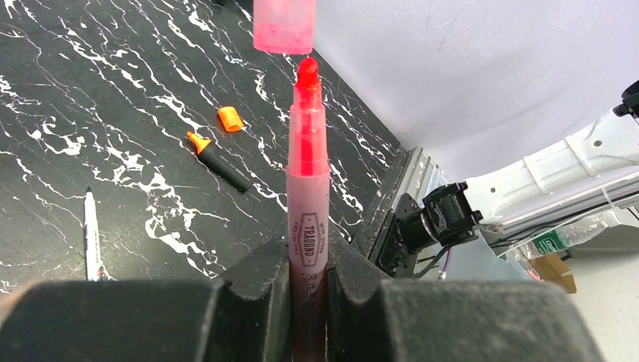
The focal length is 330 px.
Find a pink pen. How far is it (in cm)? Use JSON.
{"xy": [307, 170], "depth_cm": 8.0}
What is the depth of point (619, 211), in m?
0.650
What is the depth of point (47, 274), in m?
0.259
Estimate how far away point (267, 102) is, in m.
0.529
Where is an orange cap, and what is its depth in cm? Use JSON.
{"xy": [231, 121], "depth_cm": 44.3}
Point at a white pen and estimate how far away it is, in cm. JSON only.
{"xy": [94, 263], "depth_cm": 27.6}
